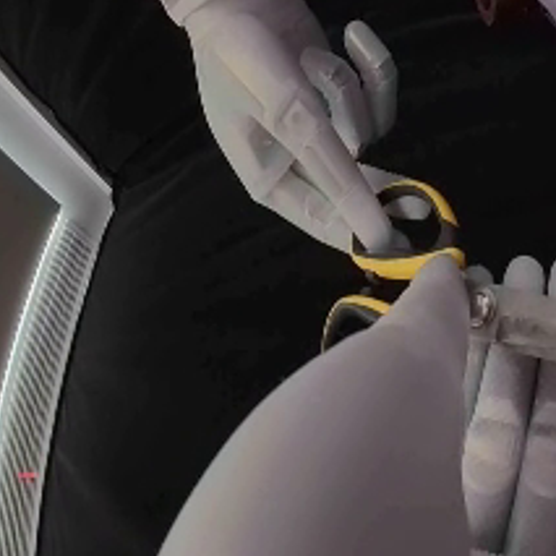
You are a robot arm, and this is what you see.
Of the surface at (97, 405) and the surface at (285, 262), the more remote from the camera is the surface at (97, 405).
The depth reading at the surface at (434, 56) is 87.3cm.
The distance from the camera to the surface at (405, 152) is 76.9cm.
